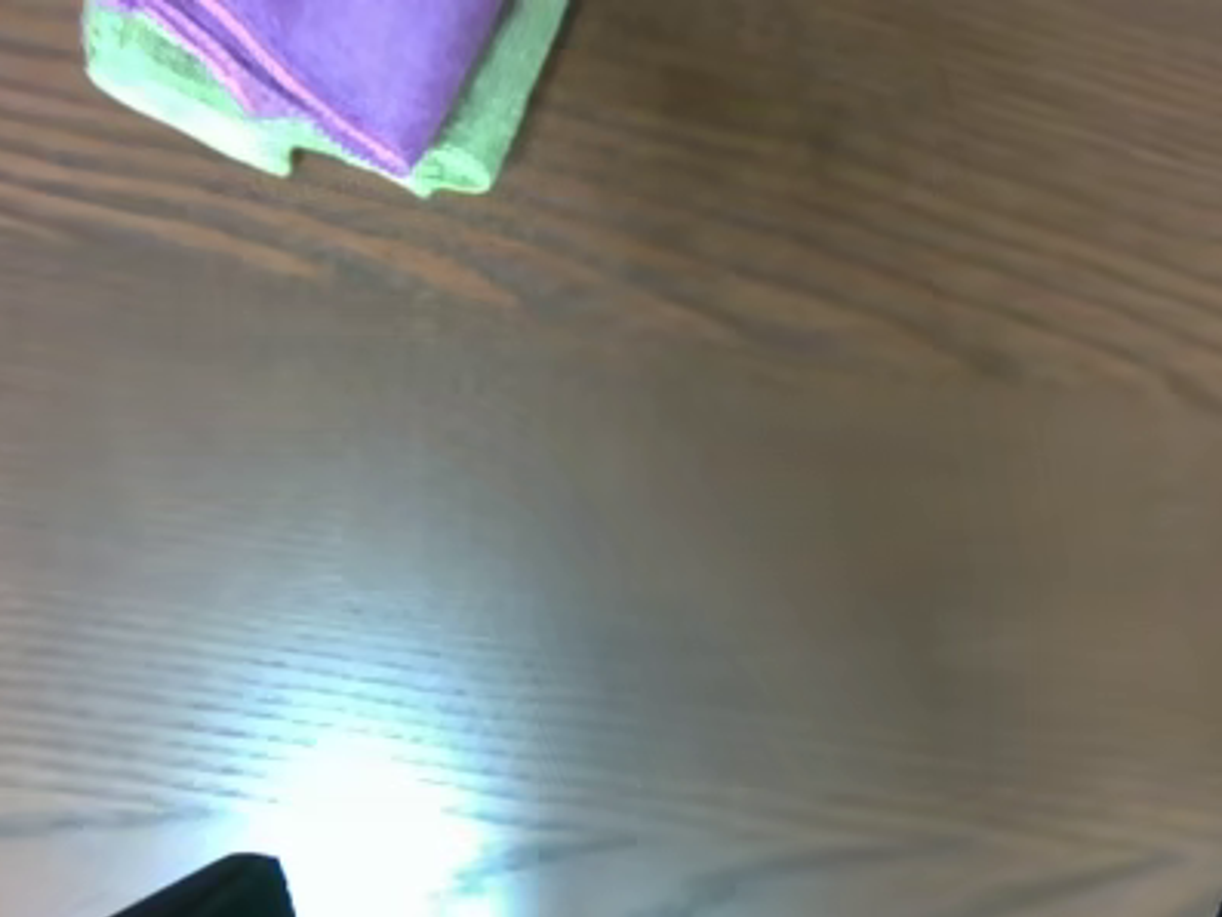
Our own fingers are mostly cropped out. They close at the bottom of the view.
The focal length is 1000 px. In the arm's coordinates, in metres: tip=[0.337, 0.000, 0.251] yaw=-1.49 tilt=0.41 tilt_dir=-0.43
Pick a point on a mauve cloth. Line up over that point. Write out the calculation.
Mauve cloth: at (349, 63)
Spot straight below the gripper: (582, 576)
Error right in the image ≈ -0.063 m
Error up in the image ≈ 0.146 m
Image right, in the arm's axes = (cos(yaw), sin(yaw)) = (cos(-1.49), sin(-1.49)) = (0.081, -0.997)
Image up, in the arm's axes = (-sin(yaw), cos(yaw)) = (0.997, 0.081)
Move = error right · image right + error up · image up = -0.063 · (0.081, -0.997) + 0.146 · (0.997, 0.081) = (0.140, 0.075) m
Goal = tip + move = (0.337, 0.000) + (0.140, 0.075) = (0.477, 0.075) m
Length of the move = √(0.140² + 0.075²) = 0.159 m
Already lined up (within 0.02 m)? 0.159 ≥ 0.02, so no
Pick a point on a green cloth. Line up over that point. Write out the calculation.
Green cloth: at (143, 66)
Spot straight below the gripper: (582, 576)
Error right in the image ≈ -0.119 m
Error up in the image ≈ 0.146 m
Image right, in the arm's axes = (cos(yaw), sin(yaw)) = (cos(-1.49), sin(-1.49)) = (0.081, -0.997)
Image up, in the arm's axes = (-sin(yaw), cos(yaw)) = (0.997, 0.081)
Move = error right · image right + error up · image up = -0.119 · (0.081, -0.997) + 0.146 · (0.997, 0.081) = (0.136, 0.130) m
Goal = tip + move = (0.337, 0.000) + (0.136, 0.130) = (0.473, 0.130) m
Length of the move = √(0.136² + 0.130²) = 0.188 m
Already lined up (within 0.02 m)? 0.188 ≥ 0.02, so no
